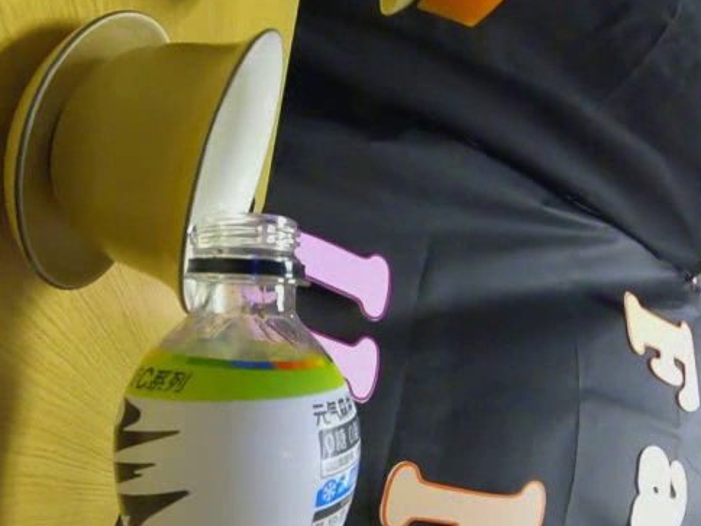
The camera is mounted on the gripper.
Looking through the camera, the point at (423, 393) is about 0.71 meters away.
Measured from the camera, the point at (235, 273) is 0.09 meters away.
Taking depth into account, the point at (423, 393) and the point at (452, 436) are 0.09 meters apart.
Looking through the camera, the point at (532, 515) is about 0.62 meters away.
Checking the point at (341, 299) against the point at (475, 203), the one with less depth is the point at (341, 299).
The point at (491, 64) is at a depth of 0.91 meters.
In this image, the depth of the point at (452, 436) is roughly 0.67 meters.
